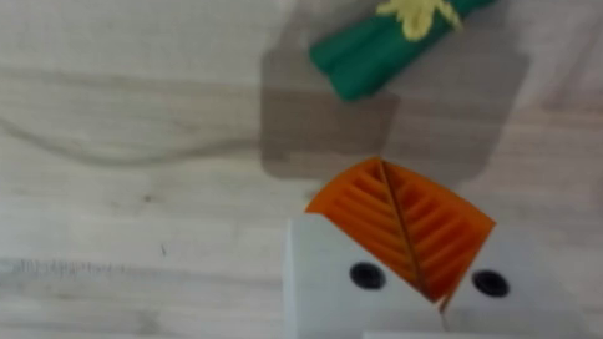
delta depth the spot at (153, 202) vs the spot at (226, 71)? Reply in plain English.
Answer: Estimated 1.9 inches.
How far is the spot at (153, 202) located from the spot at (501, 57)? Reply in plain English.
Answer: About 7.0 inches.
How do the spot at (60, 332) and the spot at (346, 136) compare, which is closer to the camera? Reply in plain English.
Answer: The spot at (346, 136) is closest.
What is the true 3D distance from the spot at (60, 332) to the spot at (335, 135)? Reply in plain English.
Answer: Approximately 10.3 inches.
